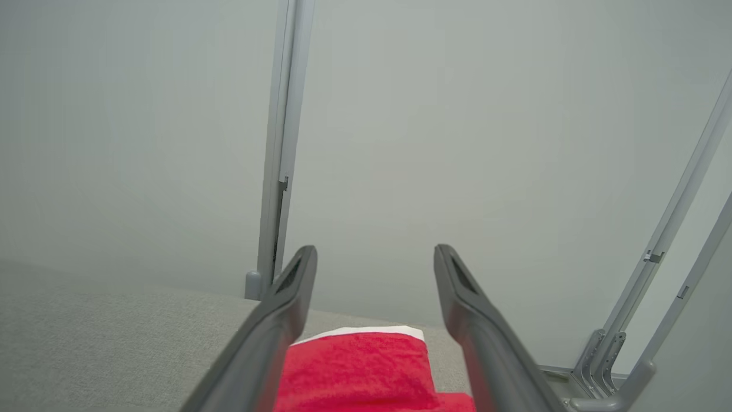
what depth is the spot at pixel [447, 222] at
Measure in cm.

Approximately 81 centimetres.

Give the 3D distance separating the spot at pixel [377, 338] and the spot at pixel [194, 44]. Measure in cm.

approx 77 centimetres

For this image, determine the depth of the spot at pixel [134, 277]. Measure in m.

0.77 metres, roughly.

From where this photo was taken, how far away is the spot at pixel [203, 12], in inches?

Somewhere near 27 inches.

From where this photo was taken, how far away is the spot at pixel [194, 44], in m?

0.69 metres, roughly.

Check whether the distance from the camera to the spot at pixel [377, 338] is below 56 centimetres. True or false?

True

